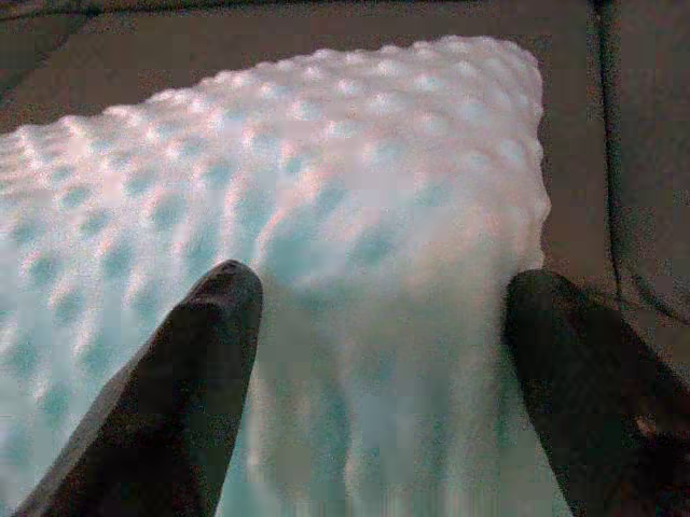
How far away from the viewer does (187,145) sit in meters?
0.134

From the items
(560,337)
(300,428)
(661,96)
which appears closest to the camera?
(560,337)

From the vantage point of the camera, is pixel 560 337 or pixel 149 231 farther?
pixel 149 231

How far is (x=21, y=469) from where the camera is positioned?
106mm

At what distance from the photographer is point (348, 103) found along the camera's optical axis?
13.6cm

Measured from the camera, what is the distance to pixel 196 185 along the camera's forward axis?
121mm

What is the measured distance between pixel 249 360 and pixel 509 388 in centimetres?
5.6

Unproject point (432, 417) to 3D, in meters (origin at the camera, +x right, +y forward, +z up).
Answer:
(0.019, 0.093, -0.035)

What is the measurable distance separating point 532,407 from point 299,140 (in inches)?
3.47

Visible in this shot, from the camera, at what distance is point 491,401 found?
9.2 cm

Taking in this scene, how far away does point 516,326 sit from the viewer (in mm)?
91

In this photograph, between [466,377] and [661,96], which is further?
[661,96]

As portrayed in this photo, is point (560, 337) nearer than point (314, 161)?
Yes

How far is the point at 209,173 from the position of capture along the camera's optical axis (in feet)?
0.400

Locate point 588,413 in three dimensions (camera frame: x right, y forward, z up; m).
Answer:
(0.038, 0.068, -0.025)

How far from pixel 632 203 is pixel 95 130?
25.8 cm

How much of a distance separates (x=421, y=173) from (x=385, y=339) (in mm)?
40

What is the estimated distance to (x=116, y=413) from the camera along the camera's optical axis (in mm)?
59

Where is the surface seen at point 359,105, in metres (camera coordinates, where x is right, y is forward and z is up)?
(0.004, 0.135, 0.046)

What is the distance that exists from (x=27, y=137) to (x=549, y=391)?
19.9 cm

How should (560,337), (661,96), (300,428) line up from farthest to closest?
(661,96) > (300,428) > (560,337)

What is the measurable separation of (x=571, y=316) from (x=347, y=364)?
0.047 m

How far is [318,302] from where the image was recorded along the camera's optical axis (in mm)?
100
